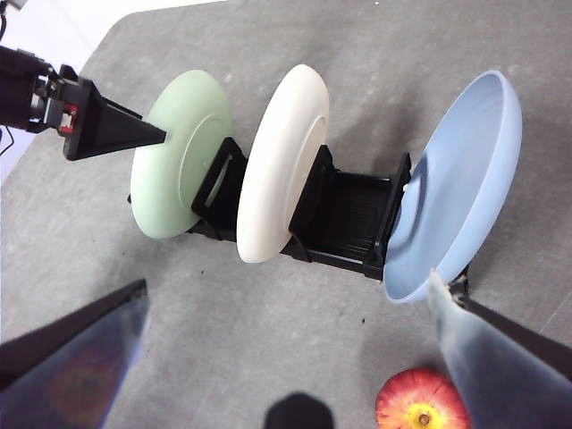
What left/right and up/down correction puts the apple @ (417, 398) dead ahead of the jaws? right: 9.3 centimeters, then down: 16.5 centimeters
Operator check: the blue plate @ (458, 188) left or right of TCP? right
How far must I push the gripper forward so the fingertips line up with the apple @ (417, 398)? 11.5 centimeters
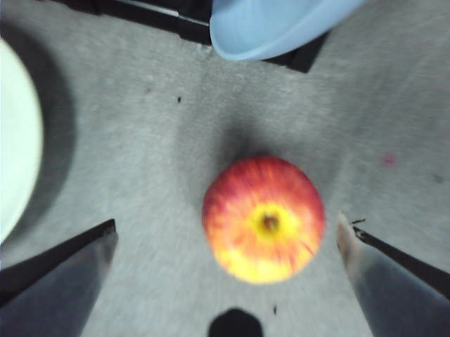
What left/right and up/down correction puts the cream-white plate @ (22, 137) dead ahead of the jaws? left: 14.7 centimeters, then up: 1.1 centimeters
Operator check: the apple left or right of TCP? right
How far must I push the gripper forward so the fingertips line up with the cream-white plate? 10.3 centimeters
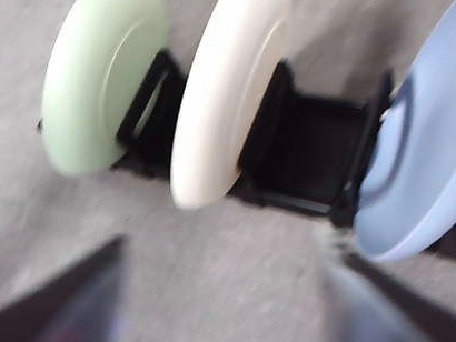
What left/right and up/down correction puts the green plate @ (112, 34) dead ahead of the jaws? left: 9.3 centimeters, then up: 1.2 centimeters
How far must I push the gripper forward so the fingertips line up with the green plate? 30.5 centimeters
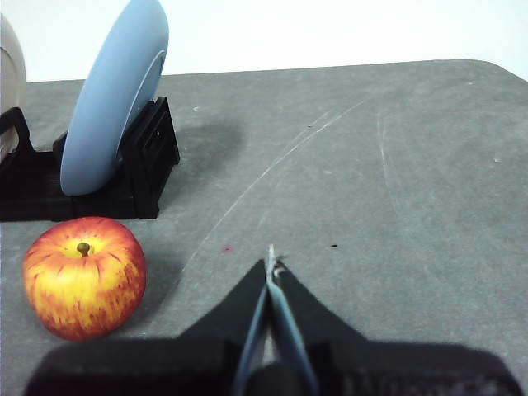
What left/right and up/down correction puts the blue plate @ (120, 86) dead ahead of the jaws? left: 10.8 centimeters, then up: 5.0 centimeters
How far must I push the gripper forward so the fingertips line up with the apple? 7.1 centimeters
